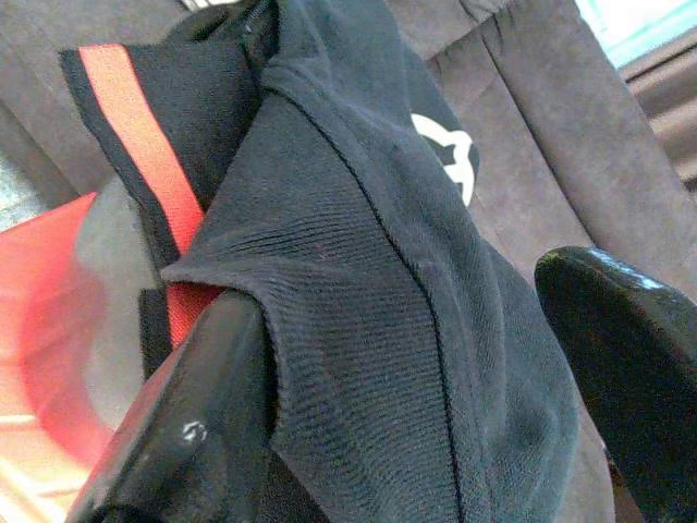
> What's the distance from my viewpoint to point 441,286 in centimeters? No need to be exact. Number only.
11
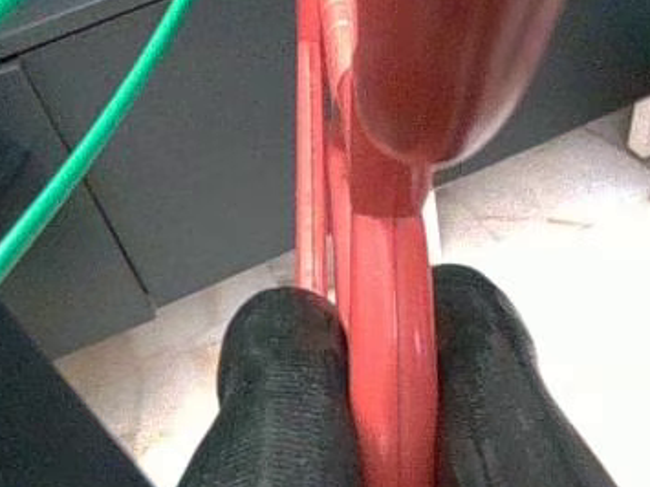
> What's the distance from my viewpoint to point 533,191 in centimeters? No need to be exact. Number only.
106
